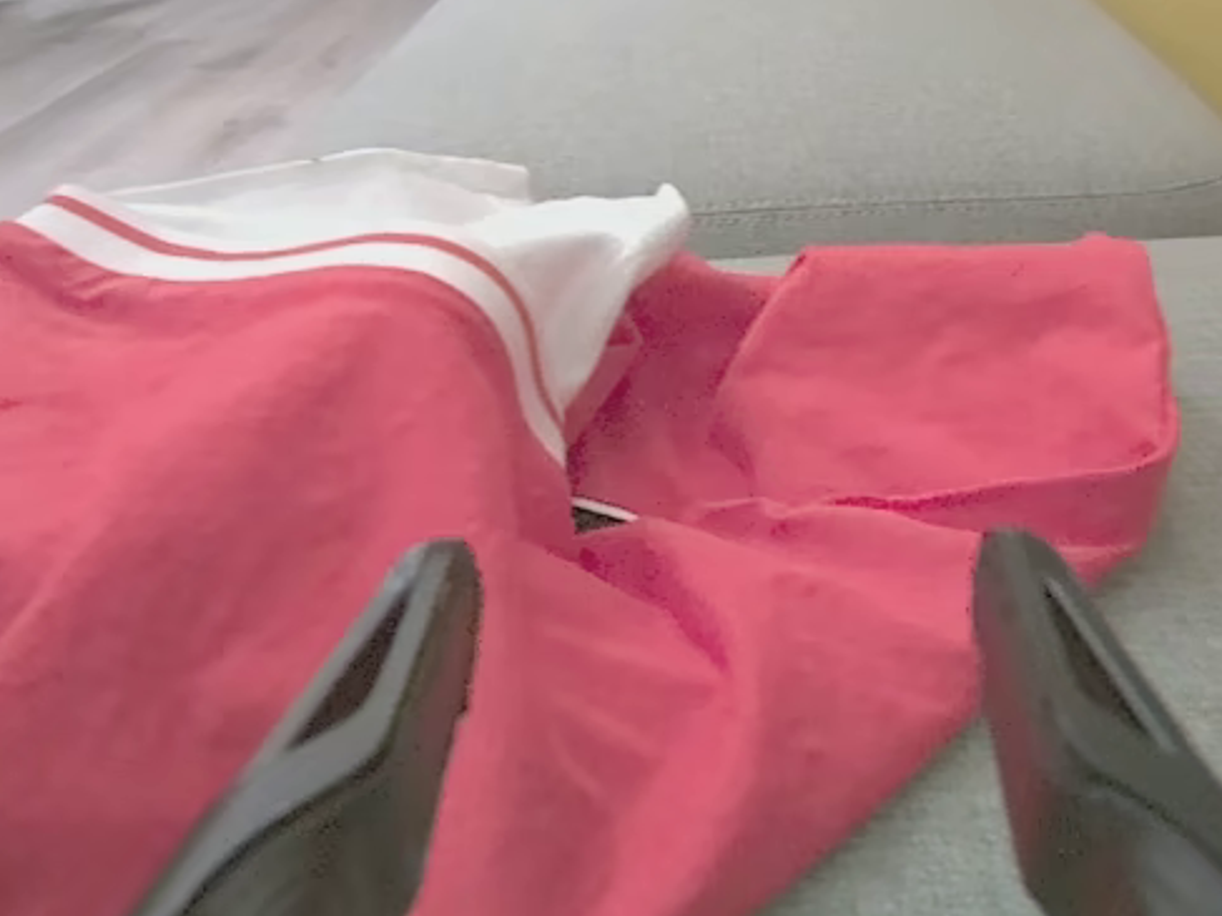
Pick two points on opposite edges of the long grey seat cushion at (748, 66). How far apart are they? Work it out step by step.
True span ≈ 48.7 cm
Opposite edges: (360, 83), (1145, 49)
Span in the image = √((1145 − 360)² + (83 − 49)²) = 786 px
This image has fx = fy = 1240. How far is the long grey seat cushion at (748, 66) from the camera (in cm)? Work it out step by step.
Depth = focal length × true span ÷ span in the image = 1240 × 48.7 ÷ 786 = 76.8 cm
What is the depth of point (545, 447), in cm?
23.9
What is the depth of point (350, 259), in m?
0.226
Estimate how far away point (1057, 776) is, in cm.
8.3
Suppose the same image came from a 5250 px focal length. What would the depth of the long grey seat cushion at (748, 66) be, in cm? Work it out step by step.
Depth = focal length × true span ÷ span in the image = 5250 × 48.7 ÷ 786 = 325.3 cm
